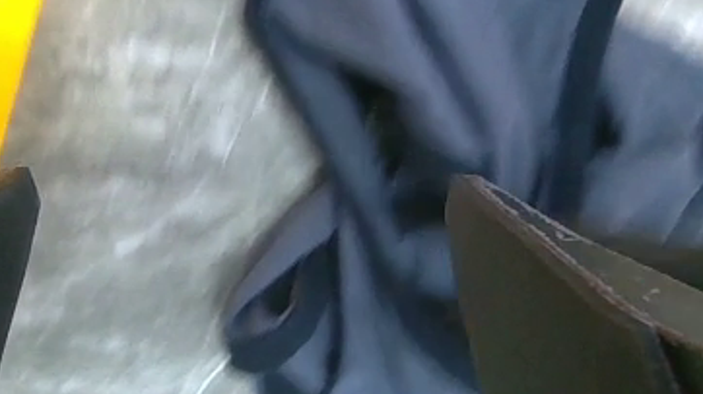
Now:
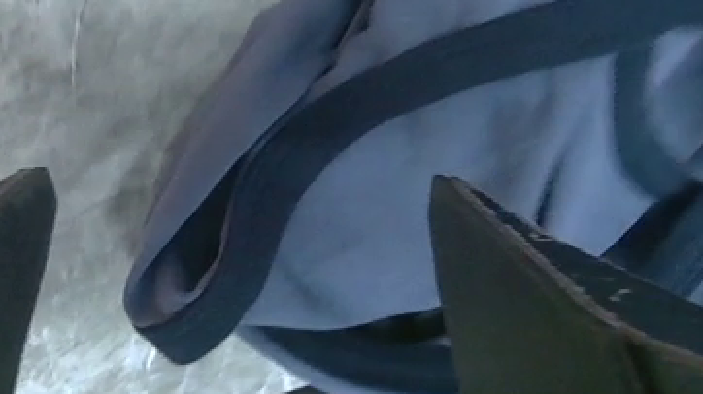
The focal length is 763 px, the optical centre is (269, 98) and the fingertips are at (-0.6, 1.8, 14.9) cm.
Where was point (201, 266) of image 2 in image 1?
[281, 307]
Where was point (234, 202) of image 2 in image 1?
[303, 277]
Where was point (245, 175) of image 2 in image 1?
[305, 262]
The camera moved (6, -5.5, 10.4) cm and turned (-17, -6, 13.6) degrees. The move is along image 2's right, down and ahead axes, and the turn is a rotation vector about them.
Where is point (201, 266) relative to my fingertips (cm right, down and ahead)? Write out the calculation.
Same point in image 1: (281, 307)
Lens distortion: small
Without the rotation = (281, 307) rotated by (17, 6, -13.6) degrees = (381, 61)
Shift in y = 61 − 266 = -205 px
Pixels from centre = 61 − 98 = -37 px
Depth = (focal length × move down − pixels from centre × move ahead) / shift = (763 × (-5.5) − (-37) × 10.4) / (-205) = (-4196.5 − (-384.8)) / (-205) = -3811.7 / (-205) = 18.6 cm
Right of the camera = (x − centre x) × depth / focal length = (201 − 269) × 18.6 / 763 = -1.7 cm
Down from the camera = (y − centre y) × depth / focal length = (266 − 98) × 18.6 / 763 = 4.1 cm
Offset = (right, down, depth) − fingertips = (-1.7, 4.1, 18.6) − (-0.6, 1.8, 14.9) = (-1.1, 2.3, 3.7) cm
Between the fingers? no
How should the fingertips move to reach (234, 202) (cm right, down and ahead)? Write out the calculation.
Same point in image 1: (303, 277)
Lens distortion: small
Without the rotation = (303, 277) rotated by (17, 6, -13.6) degrees = (396, 28)
Shift in y = 28 − 202 = -174 px
Pixels from centre = 28 − 98 = -70 px
Depth = (focal length × move down − pixels from centre × move ahead) / shift = (763 × (-5.5) − (-70) × 10.4) / (-174) = (-4196.5 − (-728)) / (-174) = -3468.5 / (-174) = 19.9 cm
Right of the camera = (x − centre x) × depth / focal length = (234 − 269) × 19.9 / 763 = -0.9 cm
Down from the camera = (y − centre y) × depth / focal length = (202 − 98) × 19.9 / 763 = 2.7 cm
Offset = (right, down, depth) − fingertips = (-0.9, 2.7, 19.9) − (-0.6, 1.8, 14.9) = (-0.3, 0.9, 5.0) cm
Between the fingers? no
